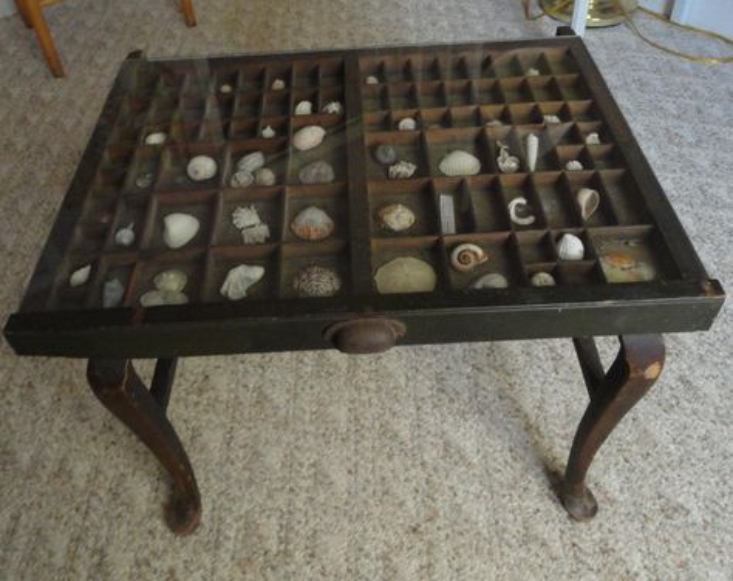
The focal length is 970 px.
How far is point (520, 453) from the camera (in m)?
1.528
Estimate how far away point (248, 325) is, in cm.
114.8
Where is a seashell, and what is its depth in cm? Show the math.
Pixel: (405, 275)
Endpoints: (375, 277), (435, 275)
Apparent size = √((435 - 375)² + (277 - 275)²) = 60 px
Actual size ≈ 7.4 cm
Distance = focal length · actual size / apparent size = 970 · 7.4 / 60 = 119.6 cm
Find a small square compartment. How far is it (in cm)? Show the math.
Pixel: (410, 201)
Endpoints: (370, 197), (436, 217)
Apparent size = √((436 - 370)² + (217 - 197)²) = 69 px
Actual size ≈ 9.3 cm
Distance = focal length · actual size / apparent size = 970 · 9.3 / 69 = 130.7 cm
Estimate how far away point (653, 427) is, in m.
1.556
